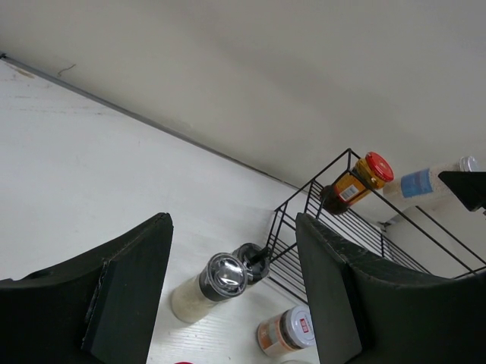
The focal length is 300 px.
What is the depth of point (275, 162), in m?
0.797
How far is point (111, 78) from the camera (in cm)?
60.1
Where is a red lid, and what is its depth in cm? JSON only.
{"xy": [375, 161], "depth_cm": 52.7}
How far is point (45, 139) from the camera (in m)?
0.502
